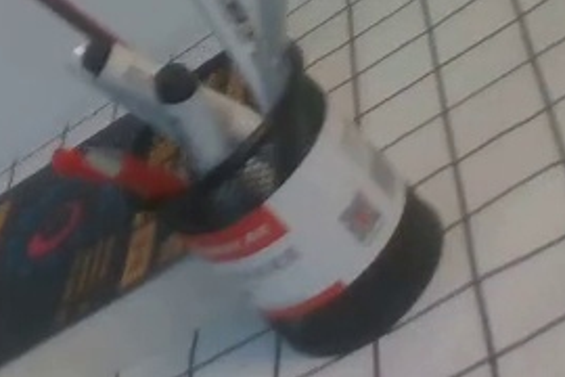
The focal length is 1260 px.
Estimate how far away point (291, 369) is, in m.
0.504
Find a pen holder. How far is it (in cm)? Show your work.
Position in the image: (304, 216)
Edge pixels: (245, 294), (380, 154)
Apparent size = √((380 - 245)² + (294 - 154)²) = 194 px
Actual size ≈ 7.4 cm
Depth = focal length × actual size / apparent size = 1260 × 7.4 / 194 = 48.1 cm
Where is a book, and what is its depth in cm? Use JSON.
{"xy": [57, 285], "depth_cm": 61.9}
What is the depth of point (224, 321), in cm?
56.1
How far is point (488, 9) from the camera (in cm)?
61.7
